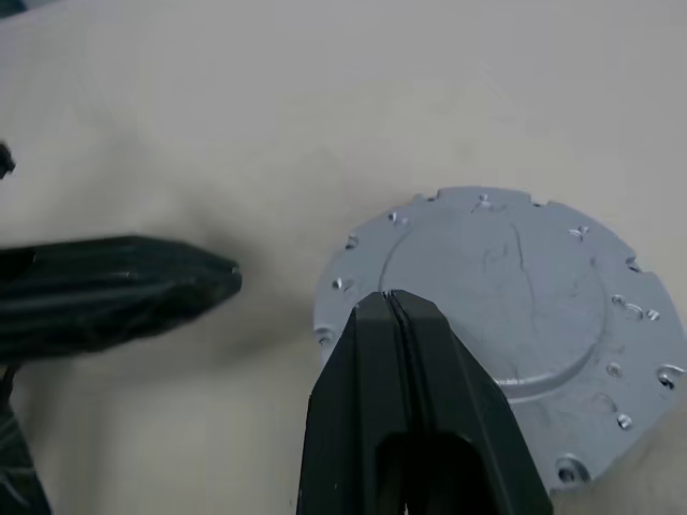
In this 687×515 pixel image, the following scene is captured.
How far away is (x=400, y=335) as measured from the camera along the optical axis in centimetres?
7.3

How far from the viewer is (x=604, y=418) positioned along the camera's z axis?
8.3cm

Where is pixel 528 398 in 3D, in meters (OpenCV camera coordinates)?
(0.039, 0.029, 0.087)

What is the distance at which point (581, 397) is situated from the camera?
8.6 cm

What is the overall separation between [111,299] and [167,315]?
15 millimetres

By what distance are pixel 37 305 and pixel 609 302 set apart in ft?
0.450

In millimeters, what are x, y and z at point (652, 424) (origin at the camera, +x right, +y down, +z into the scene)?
(61, 33, 82)

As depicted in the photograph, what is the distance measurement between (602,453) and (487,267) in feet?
0.148

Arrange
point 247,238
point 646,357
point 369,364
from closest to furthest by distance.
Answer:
point 369,364 < point 646,357 < point 247,238

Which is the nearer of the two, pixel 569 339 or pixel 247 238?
pixel 569 339

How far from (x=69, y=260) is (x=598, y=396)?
128 millimetres

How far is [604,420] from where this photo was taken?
0.271 ft

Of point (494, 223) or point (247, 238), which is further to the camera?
point (247, 238)

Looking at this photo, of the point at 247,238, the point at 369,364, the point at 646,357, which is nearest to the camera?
the point at 369,364

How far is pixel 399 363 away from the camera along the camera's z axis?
6.7 cm

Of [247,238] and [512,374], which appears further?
[247,238]

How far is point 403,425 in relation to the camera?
0.057 meters

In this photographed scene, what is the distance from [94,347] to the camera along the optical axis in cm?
11.2

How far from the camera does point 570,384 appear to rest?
0.088 metres

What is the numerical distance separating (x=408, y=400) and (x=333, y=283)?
53 millimetres

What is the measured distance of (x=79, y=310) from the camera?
10.5cm

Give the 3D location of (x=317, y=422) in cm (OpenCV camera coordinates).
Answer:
(-0.3, 2.3, 6.0)

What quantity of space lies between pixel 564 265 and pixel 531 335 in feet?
0.075
